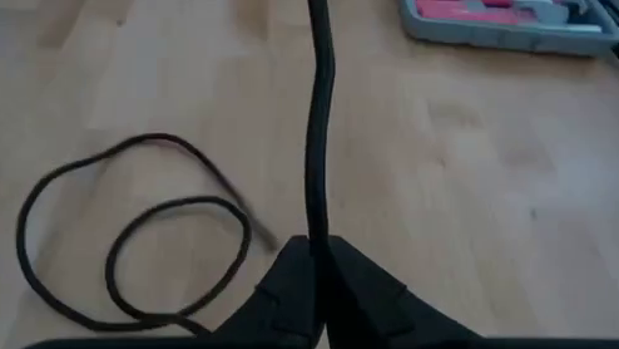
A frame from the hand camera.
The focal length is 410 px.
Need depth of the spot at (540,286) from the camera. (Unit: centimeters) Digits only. 24.5
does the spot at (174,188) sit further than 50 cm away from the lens no
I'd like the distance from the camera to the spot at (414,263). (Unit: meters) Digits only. 0.243
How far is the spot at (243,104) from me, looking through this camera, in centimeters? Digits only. 30.7
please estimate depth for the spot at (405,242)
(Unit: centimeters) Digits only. 25.1
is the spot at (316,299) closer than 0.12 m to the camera yes
